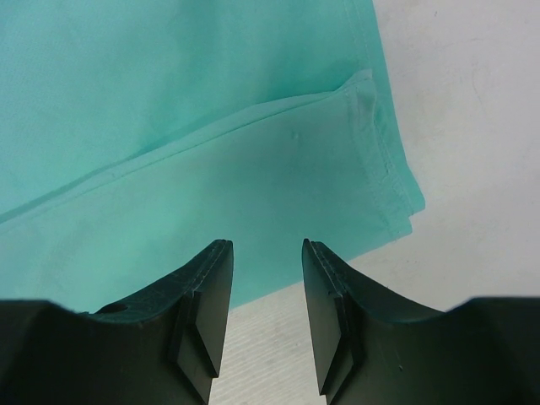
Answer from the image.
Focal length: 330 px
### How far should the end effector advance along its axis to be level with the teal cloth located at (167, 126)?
approx. 7.9 cm

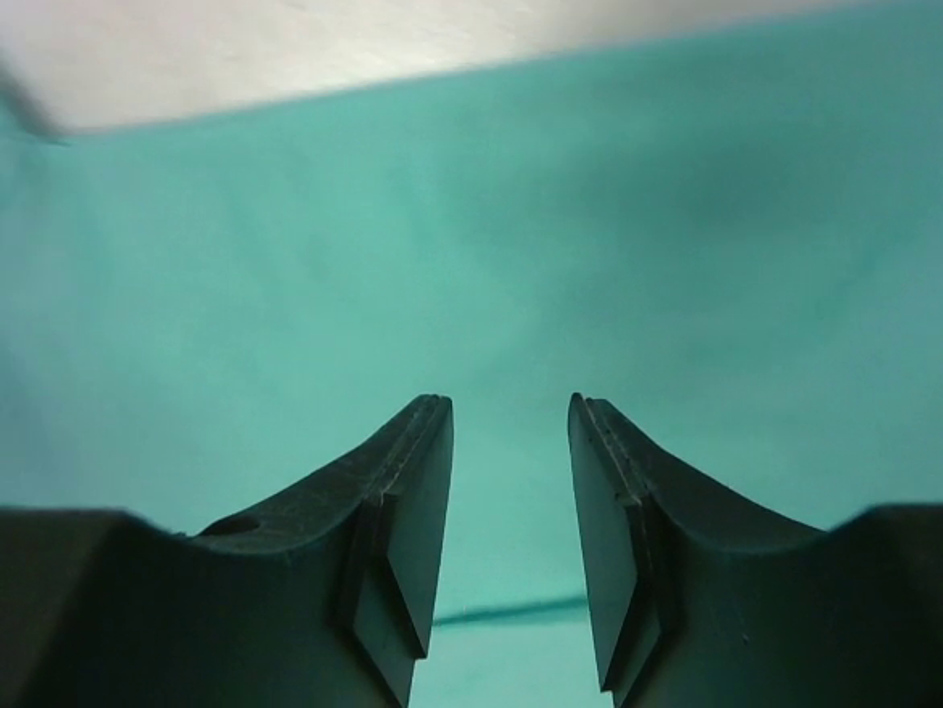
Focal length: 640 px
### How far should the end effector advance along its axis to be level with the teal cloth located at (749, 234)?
approx. 7.5 cm

